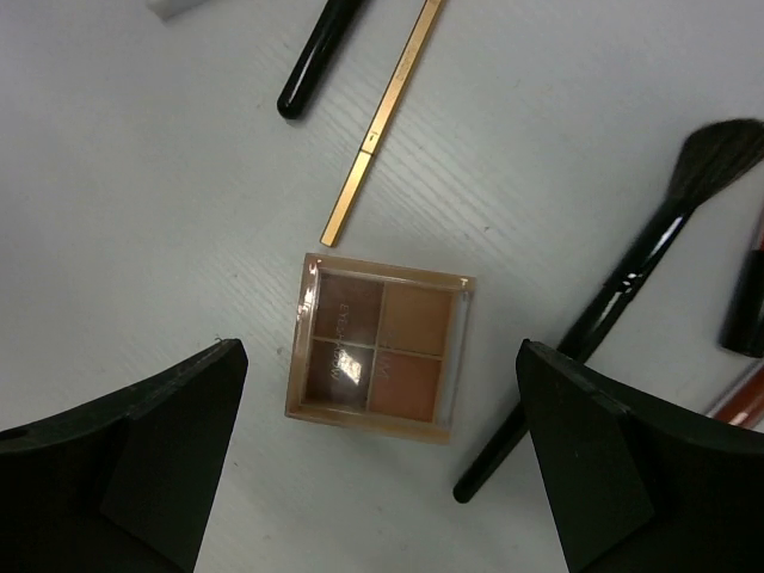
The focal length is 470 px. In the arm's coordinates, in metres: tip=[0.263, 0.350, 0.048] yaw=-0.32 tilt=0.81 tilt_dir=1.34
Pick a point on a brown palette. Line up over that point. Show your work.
Brown palette: pixel (382, 346)
Where the gripper would land: (389, 332)
Error right in the picture ≈ -0.002 m
Error up in the picture ≈ -0.006 m
Picture right, in the arm's axes = (cos(yaw), sin(yaw)) = (cos(-0.32), sin(-0.32)) = (0.949, -0.315)
Picture up, in the arm's axes = (-sin(yaw), cos(yaw)) = (0.315, 0.949)
Move = error right × picture right + error up × picture up = -0.002 × (0.949, -0.315) + (-0.006) × (0.315, 0.949) = (-0.004, -0.005) m
Target = tip + move = (0.263, 0.350) + (-0.004, -0.005) = (0.259, 0.345) m
Distance to move = √((-0.004)² + (-0.005)²) = 0.006 m
Lined up already (within 0.02 m)? 0.006 < 0.02, so yes
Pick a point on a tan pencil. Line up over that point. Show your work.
Tan pencil: pixel (382, 114)
Where the gripper would land: (389, 332)
Error right in the picture ≈ -0.002 m
Error up in the picture ≈ 0.085 m
Picture right, in the arm's axes = (cos(yaw), sin(yaw)) = (cos(-0.32), sin(-0.32)) = (0.949, -0.315)
Picture up, in the arm's axes = (-sin(yaw), cos(yaw)) = (0.315, 0.949)
Move = error right × picture right + error up × picture up = -0.002 × (0.949, -0.315) + 0.085 × (0.315, 0.949) = (0.025, 0.081) m
Target = tip + move = (0.263, 0.350) + (0.025, 0.081) = (0.288, 0.431) m
Distance to move = √(0.025² + 0.081²) = 0.085 m
Lined up already (within 0.02 m)? 0.085 ≥ 0.02, so no
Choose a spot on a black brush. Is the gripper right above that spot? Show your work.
Black brush: pixel (621, 300)
Where the gripper would land: (389, 332)
Error right in the picture ≈ 0.087 m
Error up in the picture ≈ 0.013 m
Picture right, in the arm's axes = (cos(yaw), sin(yaw)) = (cos(-0.32), sin(-0.32)) = (0.949, -0.315)
Picture up, in the arm's axes = (-sin(yaw), cos(yaw)) = (0.315, 0.949)
Move = error right × picture right + error up × picture up = 0.087 × (0.949, -0.315) + 0.013 × (0.315, 0.949) = (0.087, -0.015) m
Target = tip + move = (0.263, 0.350) + (0.087, -0.015) = (0.350, 0.335) m
Distance to move = √(0.087² + (-0.015)²) = 0.088 m
Lined up (within 0.02 m)? 0.088 ≥ 0.02, so no
